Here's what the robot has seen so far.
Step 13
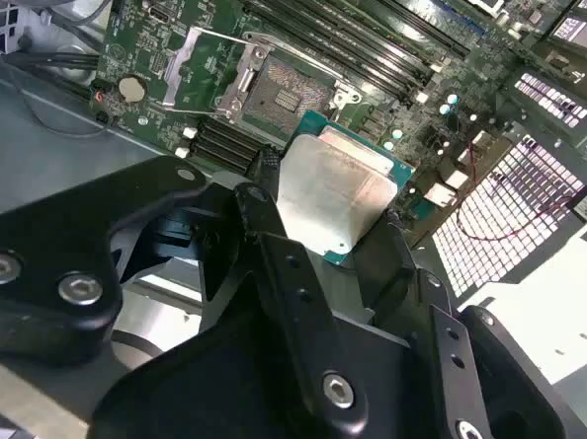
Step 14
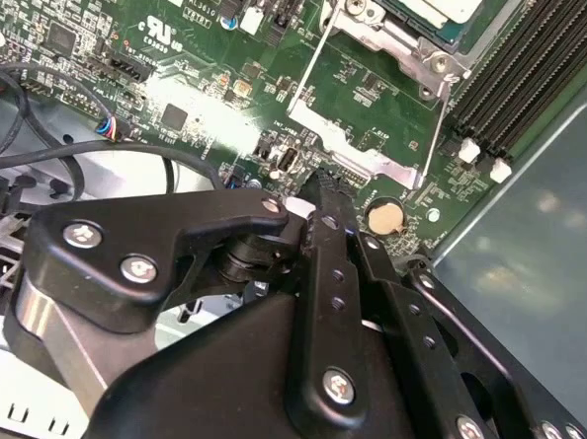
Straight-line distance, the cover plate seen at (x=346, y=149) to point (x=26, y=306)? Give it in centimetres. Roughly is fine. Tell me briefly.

Around 16 cm, point to point.

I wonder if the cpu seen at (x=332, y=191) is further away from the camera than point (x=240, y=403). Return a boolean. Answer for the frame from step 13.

True

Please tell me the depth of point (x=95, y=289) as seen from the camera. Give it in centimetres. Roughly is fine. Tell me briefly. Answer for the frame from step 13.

Depth: 6 cm.

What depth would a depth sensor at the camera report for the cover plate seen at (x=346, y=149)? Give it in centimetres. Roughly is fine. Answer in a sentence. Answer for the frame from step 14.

It's about 20 cm away.

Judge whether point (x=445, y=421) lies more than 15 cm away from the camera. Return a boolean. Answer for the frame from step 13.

False

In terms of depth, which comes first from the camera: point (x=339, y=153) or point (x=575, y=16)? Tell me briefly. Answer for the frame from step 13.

Closer: point (x=339, y=153)

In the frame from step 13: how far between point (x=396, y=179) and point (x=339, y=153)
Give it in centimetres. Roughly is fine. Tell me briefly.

Around 3 cm.

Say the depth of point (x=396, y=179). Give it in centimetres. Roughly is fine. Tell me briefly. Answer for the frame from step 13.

Around 15 cm.

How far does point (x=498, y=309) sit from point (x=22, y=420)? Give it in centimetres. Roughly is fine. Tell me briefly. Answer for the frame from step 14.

Straight line: 27 cm.

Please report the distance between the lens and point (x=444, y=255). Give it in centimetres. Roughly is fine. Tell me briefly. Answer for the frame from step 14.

Roughly 22 cm from the viewpoint.

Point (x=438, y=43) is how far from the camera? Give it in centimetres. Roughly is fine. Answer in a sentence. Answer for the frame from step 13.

Its depth is about 28 cm.

